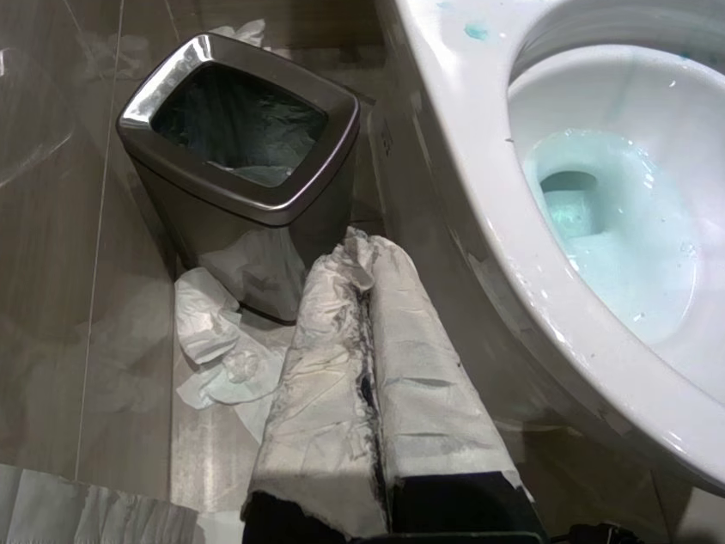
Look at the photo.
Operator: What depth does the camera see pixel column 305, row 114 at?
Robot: about 24.8 inches
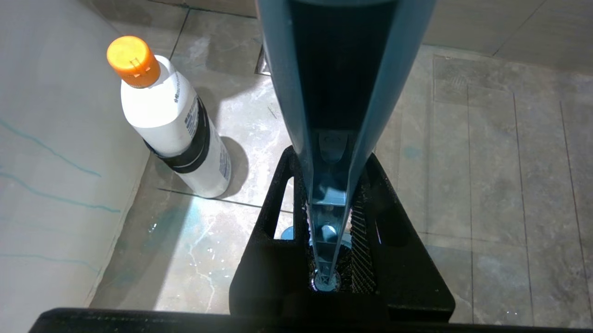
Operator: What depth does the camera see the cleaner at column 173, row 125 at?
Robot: about 10.5 inches
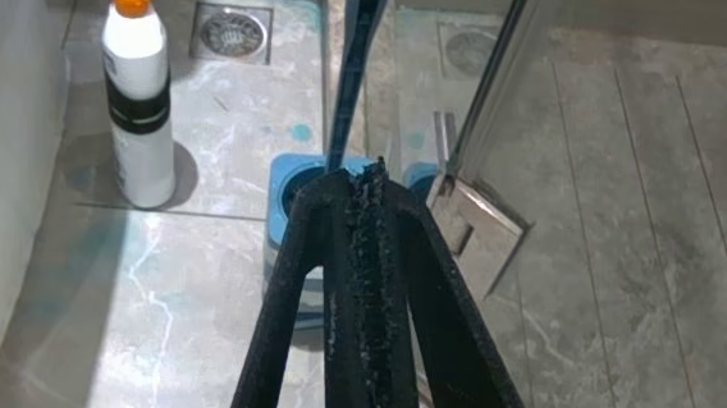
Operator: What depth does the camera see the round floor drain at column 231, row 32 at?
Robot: about 42.0 inches
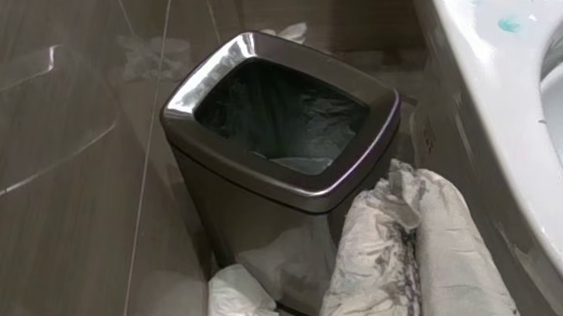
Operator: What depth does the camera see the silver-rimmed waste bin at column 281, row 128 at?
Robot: about 31.2 inches
